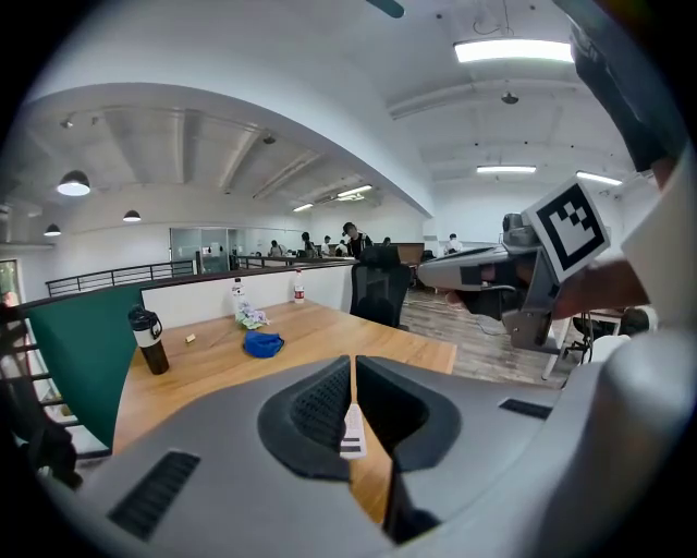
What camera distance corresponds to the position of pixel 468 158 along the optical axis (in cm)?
270.4

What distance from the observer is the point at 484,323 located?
2.329m

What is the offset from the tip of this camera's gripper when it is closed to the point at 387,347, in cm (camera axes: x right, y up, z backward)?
(13.6, -20.7, -47.8)

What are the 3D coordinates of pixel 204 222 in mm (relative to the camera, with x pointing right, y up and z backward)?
(-4484, 1730, -3958)

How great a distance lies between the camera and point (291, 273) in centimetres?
106.7

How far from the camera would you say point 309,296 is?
3.973 feet

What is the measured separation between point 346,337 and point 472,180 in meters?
4.996

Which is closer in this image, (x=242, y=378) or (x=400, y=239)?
(x=242, y=378)

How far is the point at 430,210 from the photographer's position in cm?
366.7

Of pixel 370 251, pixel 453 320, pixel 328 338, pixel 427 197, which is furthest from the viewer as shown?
pixel 427 197

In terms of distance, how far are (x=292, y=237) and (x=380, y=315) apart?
533.9cm

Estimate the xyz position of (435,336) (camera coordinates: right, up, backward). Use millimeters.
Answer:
(1190, -799, -2054)

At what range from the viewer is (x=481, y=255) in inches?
5.30

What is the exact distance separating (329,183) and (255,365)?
529.4cm

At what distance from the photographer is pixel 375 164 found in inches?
69.42

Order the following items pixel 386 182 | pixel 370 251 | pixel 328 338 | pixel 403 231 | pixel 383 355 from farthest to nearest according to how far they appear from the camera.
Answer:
pixel 403 231
pixel 386 182
pixel 370 251
pixel 328 338
pixel 383 355

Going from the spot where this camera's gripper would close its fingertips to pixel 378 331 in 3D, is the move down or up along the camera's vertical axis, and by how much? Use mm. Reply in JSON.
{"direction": "down", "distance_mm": 185}

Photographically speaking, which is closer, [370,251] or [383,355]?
[383,355]

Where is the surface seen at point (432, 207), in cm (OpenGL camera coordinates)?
(219.4, 186.5, -383.4)

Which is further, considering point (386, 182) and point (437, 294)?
point (437, 294)

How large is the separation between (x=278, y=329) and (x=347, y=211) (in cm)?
515.0

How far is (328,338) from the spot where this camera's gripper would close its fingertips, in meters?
0.575

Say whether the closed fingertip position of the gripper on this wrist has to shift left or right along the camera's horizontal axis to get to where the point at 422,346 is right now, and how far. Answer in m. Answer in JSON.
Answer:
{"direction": "right", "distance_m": 0.276}

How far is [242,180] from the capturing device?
13.209 ft

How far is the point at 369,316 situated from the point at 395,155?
246.2cm

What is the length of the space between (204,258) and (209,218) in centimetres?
128.3

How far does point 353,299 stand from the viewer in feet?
4.561
